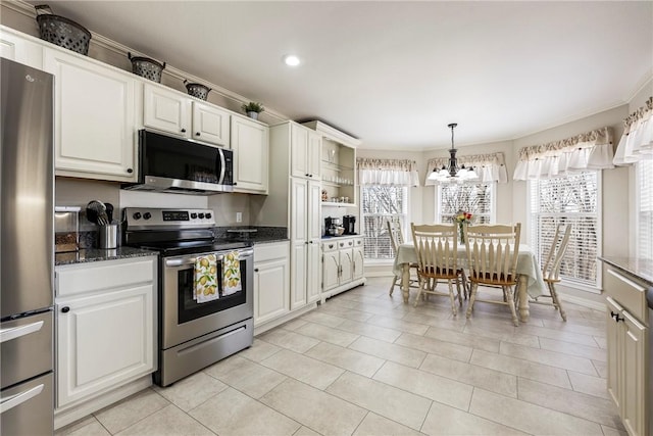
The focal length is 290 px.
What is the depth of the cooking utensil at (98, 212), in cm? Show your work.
Opposite edges: (97, 200), (97, 224)
Physical size ≈ 17.9 cm
Apparent size = 224 - 200 = 24 px
Distance from the camera = focal length · physical size / apparent size = 290 · 17.9 / 24 = 216.3 cm
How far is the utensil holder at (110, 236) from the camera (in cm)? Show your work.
Opposite edges: (109, 223), (109, 249)
Physical size ≈ 19.0 cm
Apparent size = 249 - 223 = 26 px
Distance from the camera = focal length · physical size / apparent size = 290 · 19.0 / 26 = 211.9 cm
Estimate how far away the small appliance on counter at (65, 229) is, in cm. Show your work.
Opposite edges: (67, 206), (67, 252)
Physical size ≈ 31.5 cm
Apparent size = 252 - 206 = 46 px
Distance from the camera = focal length · physical size / apparent size = 290 · 31.5 / 46 = 198.6 cm
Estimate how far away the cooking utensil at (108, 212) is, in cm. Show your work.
Opposite edges: (107, 202), (111, 223)
Physical size ≈ 15.8 cm
Apparent size = √((111 - 107)² + (223 - 202)²) = 21 px
Distance from the camera = focal length · physical size / apparent size = 290 · 15.8 / 21 = 218.2 cm
